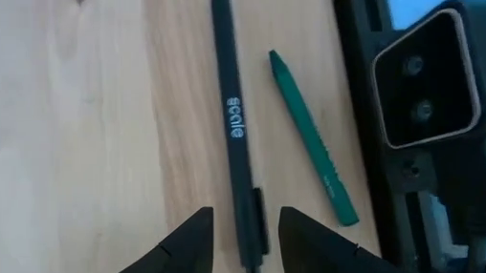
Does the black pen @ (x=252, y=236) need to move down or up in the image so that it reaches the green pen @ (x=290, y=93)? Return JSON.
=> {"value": "up"}
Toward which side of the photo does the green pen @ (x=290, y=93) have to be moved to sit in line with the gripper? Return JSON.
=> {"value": "left"}
